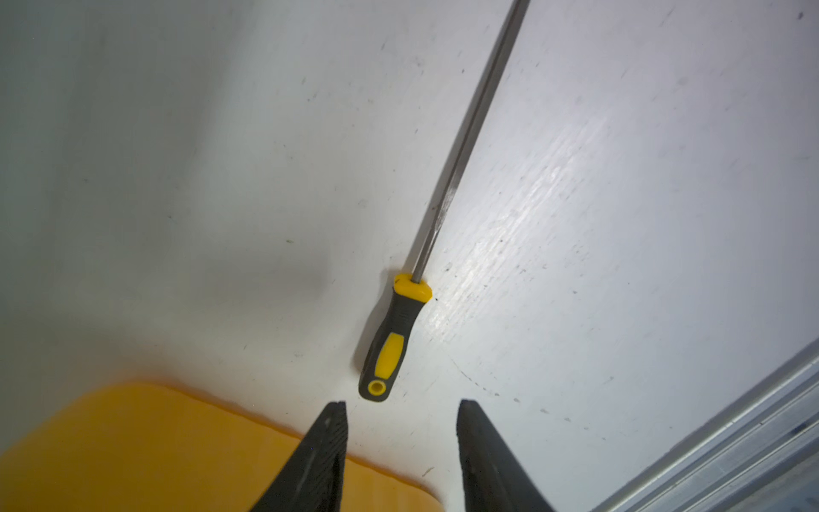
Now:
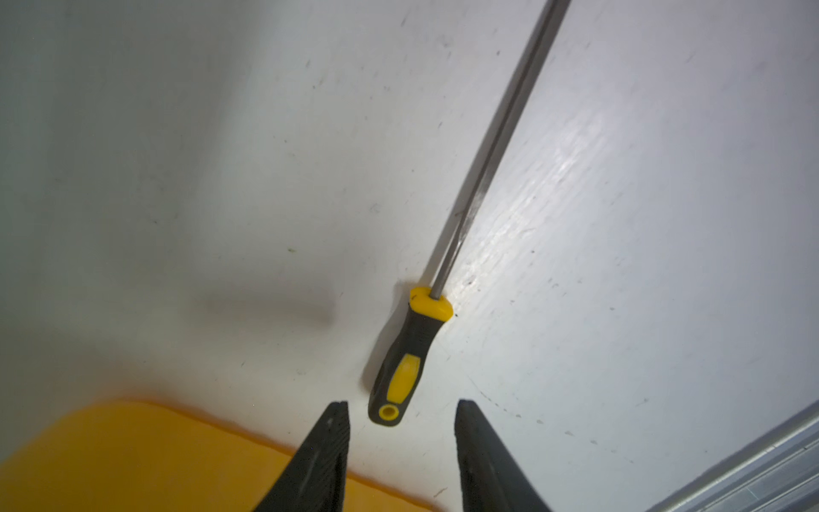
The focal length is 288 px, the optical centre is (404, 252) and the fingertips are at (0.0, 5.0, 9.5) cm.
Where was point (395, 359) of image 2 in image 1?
[381, 338]
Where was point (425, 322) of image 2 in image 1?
[407, 303]
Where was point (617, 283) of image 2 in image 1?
[578, 269]
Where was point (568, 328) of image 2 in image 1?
[537, 311]
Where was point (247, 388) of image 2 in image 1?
[248, 369]
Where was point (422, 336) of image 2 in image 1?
[405, 316]
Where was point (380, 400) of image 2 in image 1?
[369, 376]
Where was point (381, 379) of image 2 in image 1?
[369, 357]
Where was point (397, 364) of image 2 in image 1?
[383, 342]
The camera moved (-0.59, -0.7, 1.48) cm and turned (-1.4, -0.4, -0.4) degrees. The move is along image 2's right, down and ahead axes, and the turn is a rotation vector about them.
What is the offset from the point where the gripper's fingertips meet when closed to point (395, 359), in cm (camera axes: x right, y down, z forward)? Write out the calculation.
Same point in image 1: (381, 338)
Lens distortion: small
Without the rotation = (381, 338) rotated by (1.4, 0.4, 0.4) degrees = (383, 330)
Shift in y = 330 - 359 = -29 px
Pixels from centre = 330 - 252 = 78 px
Depth = (focal length × move down - pixels from centre × move ahead) / shift = (288 × (-0.7) - 78 × 1.48) / (-29) = (-201.6 - 115.44) / (-29) = -317.04 / (-29) = 10.9 cm
Right of the camera ≈ -0.3 cm
Down from the camera ≈ 3.8 cm
From the fingertips = (right, down, depth) - fingertips = (-0.3, 3.8, 10.9) - (0.0, 5.0, 9.5) = (-0.3, -1.2, 1.4) cm
Between the fingers? no
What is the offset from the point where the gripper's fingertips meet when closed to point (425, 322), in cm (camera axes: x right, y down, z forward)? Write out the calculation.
Same point in image 1: (407, 303)
Lens distortion: small
Without the rotation = (407, 303) rotated by (1.4, 0.4, 0.4) degrees = (409, 296)
Shift in y = 296 - 322 = -26 px
Pixels from centre = 296 - 252 = 44 px
Depth = (focal length × move down - pixels from centre × move ahead) / shift = (288 × (-0.7) - 44 × 1.48) / (-26) = (-201.6 - 65.12) / (-26) = -266.72 / (-26) = 10.3 cm
Right of the camera ≈ 0.7 cm
Down from the camera ≈ 2.3 cm
From the fingertips = (right, down, depth) - fingertips = (0.7, 2.3, 10.3) - (0.0, 5.0, 9.5) = (0.7, -2.7, 0.8) cm
Between the fingers? no
